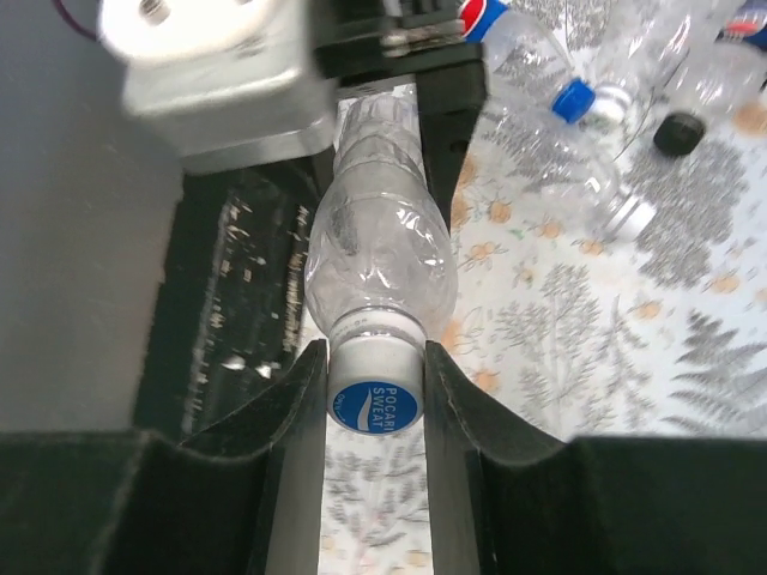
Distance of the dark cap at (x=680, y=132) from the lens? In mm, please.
About 345 mm.
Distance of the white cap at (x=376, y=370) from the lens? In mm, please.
About 129 mm.
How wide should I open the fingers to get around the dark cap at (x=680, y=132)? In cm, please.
About 3.0 cm.
